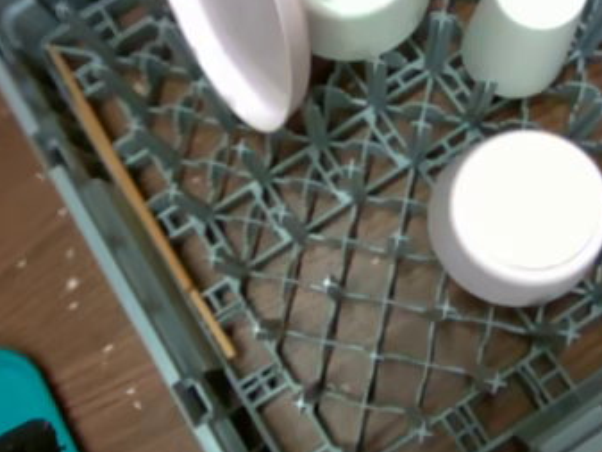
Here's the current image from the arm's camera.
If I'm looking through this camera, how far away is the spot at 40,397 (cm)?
46.3 centimeters.
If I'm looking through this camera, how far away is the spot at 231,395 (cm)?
42.5 centimeters.
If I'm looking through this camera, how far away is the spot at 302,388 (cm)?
41.7 centimeters.
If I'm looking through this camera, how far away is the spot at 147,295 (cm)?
38.0 centimeters.
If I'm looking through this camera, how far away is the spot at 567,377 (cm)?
39.3 centimeters.
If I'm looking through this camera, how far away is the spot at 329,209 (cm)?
44.5 centimeters.
